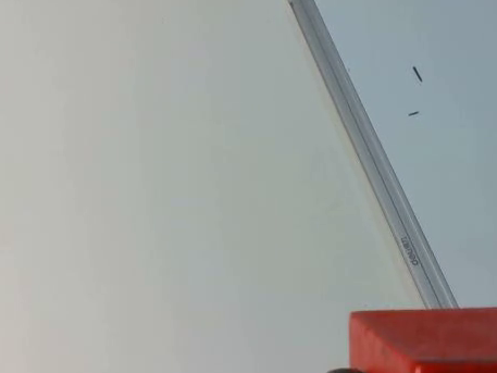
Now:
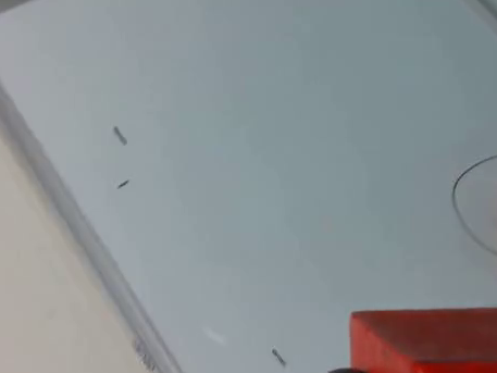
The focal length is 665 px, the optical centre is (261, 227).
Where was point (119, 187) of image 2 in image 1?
[410, 115]
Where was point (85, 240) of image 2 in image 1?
[373, 152]
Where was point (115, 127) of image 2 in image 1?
[414, 67]
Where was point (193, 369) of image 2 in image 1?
[451, 272]
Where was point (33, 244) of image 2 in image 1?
[329, 148]
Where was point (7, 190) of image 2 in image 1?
[315, 104]
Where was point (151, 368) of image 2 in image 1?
[415, 262]
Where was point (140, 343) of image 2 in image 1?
[408, 241]
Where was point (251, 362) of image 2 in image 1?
out of view
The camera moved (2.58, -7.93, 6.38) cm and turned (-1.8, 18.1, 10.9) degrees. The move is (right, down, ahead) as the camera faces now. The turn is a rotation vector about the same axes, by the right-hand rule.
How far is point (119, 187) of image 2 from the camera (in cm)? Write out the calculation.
In image 1: (410, 115)
Lens distortion: small
Without the rotation = (410, 115) rotated by (1.8, -18.1, -10.9) degrees = (173, 89)
Parallax in y = 89 − 187 = -98 px
Pixels from centre = 89 − 227 = -138 px
Depth = (focal length × move down − pixels from centre × move ahead) ÷ parallax = (665 × (-7.93) − (-138) × 6.38) ÷ (-98) = (-5273.45 − (-880.44)) ÷ (-98) = -4393.01 ÷ (-98) = 44.8 cm
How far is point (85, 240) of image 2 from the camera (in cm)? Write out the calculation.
In image 1: (373, 152)
Lens distortion: small
Without the rotation = (373, 152) rotated by (1.8, -18.1, -10.9) degrees = (144, 131)
Parallax in y = 131 − 240 = -109 px
Pixels from centre = 131 − 227 = -96 px
Depth = (focal length × move down − pixels from centre × move ahead) ÷ parallax = (665 × (-7.93) − (-96) × 6.38) ÷ (-109) = (-5273.45 − (-612.48)) ÷ (-109) = -4660.97 ÷ (-109) = 42.8 cm
